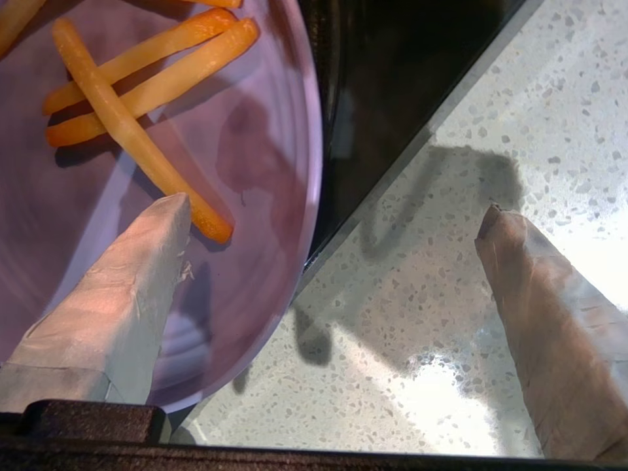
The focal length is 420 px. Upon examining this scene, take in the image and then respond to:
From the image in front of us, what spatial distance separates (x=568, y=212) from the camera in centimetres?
15.8

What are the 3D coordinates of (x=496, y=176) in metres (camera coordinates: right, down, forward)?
(0.069, -0.023, 0.164)

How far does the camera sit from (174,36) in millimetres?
138

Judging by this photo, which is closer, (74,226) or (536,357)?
(536,357)

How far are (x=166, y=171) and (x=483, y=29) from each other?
109 millimetres

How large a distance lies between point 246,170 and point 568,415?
0.368 feet

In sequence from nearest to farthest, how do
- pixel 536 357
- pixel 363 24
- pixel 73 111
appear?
1. pixel 536 357
2. pixel 363 24
3. pixel 73 111

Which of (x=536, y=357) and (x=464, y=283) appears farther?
(x=464, y=283)

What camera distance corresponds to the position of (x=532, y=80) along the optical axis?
153 millimetres

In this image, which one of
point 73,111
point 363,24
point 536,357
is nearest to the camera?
point 536,357

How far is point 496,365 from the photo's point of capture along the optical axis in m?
0.18

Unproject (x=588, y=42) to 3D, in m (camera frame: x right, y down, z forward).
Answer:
(0.093, -0.065, 0.146)

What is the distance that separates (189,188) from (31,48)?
9.1 cm

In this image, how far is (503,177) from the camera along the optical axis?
0.16 meters

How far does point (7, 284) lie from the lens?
18.6 centimetres

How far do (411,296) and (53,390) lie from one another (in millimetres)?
148

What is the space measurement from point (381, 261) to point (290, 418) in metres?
0.10

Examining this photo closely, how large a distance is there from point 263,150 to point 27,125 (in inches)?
4.47

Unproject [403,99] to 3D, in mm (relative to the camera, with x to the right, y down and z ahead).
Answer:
(27, -41, 129)

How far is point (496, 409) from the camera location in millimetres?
182

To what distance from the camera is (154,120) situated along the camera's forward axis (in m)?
0.15

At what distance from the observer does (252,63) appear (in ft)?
0.44

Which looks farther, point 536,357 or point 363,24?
point 363,24
